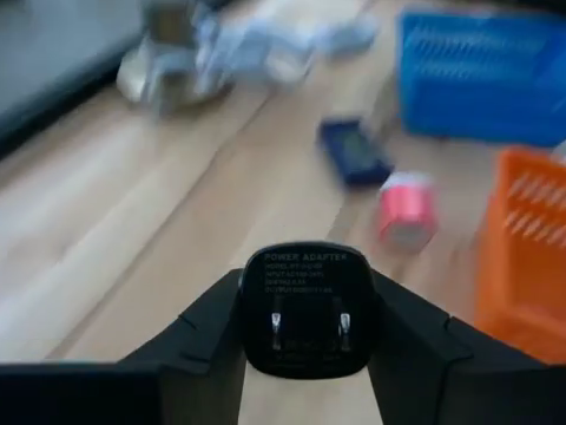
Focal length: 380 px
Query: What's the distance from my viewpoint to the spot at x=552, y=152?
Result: Looks like 0.313 metres.
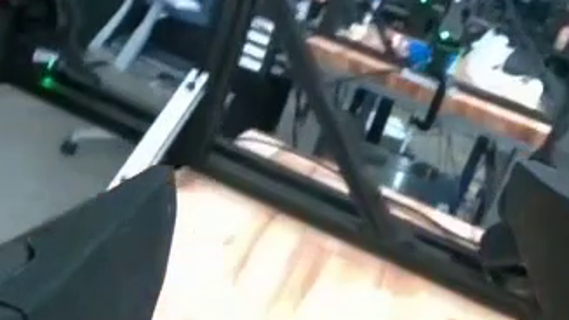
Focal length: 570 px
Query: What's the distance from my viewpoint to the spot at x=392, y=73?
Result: Looks like 1.522 metres.
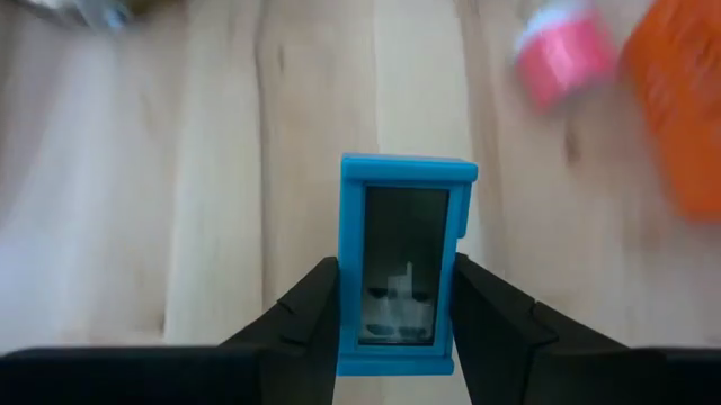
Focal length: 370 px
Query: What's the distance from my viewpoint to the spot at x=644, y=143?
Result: Looks like 0.168 metres.
